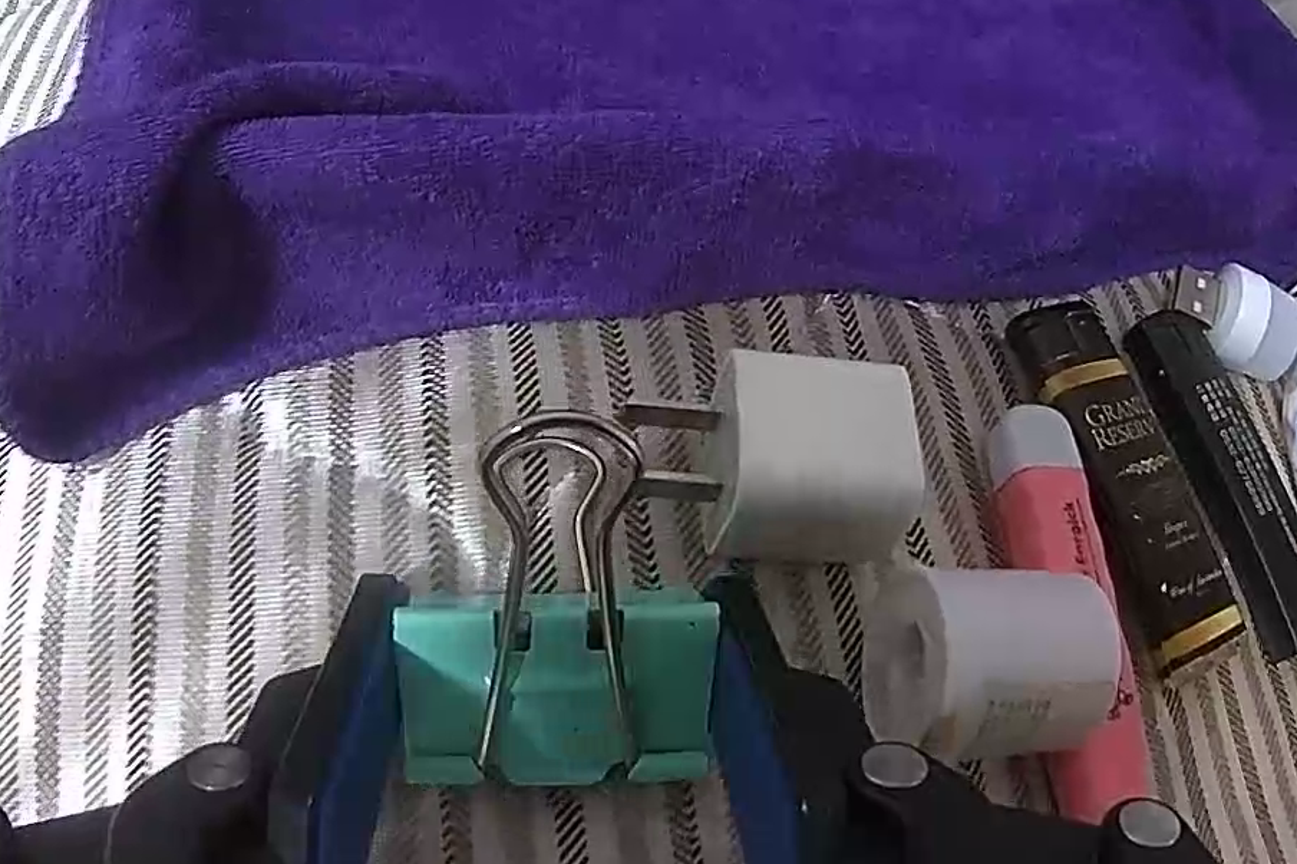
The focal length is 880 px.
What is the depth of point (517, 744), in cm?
10.4
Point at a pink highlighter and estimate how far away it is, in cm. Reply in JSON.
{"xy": [1046, 515], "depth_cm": 12.9}
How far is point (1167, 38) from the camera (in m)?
0.236
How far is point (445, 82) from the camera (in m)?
0.168
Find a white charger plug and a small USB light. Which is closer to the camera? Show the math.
White charger plug: pixel (805, 457), depth ≈ 11.7 cm
Small USB light: pixel (1250, 313), depth ≈ 14.8 cm
Compare the depths: 11.7 < 14.8
Closer: white charger plug
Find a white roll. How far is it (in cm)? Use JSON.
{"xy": [999, 665], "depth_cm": 10.0}
